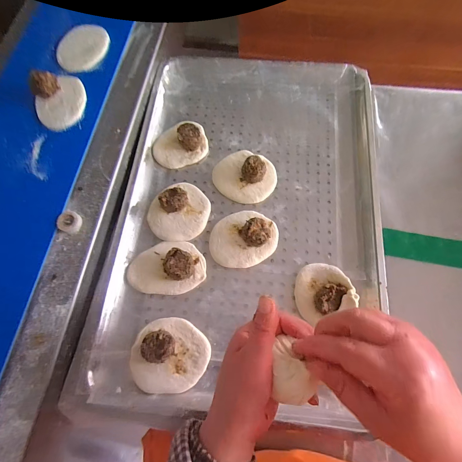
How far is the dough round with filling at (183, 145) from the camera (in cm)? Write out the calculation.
Edge pixels: (152, 145), (208, 146)
Actual size ~ 9.6 cm
Apparent size = sqrt((208 - 152)**2 + (146 - 145)**2) = 56 px
Focal length ~ 280 px
Depth = focal length * actual size / apparent size = 280 * 9.6 / 56 = 48.0 cm
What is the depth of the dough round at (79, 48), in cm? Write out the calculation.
Edge pixels: (56, 49), (108, 48)
Actual size ~ 9.8 cm
Apparent size = sqrt((108 - 56)**2 + (49 - 48)**2) = 52 px
Depth = focal length * actual size / apparent size = 280 * 9.8 / 52 = 52.8 cm
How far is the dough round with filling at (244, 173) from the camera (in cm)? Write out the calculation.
Edge pixels: (211, 176), (277, 176)
Actual size ~ 10.6 cm
Apparent size = 277 - 211 = 66 px
Depth = focal length * actual size / apparent size = 280 * 10.6 / 66 = 45.0 cm
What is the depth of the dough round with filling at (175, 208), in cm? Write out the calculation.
Edge pixels: (147, 212), (210, 212)
Actual size ~ 9.7 cm
Apparent size = 210 - 147 = 63 px
Depth = focal length * actual size / apparent size = 280 * 9.7 / 63 = 43.1 cm
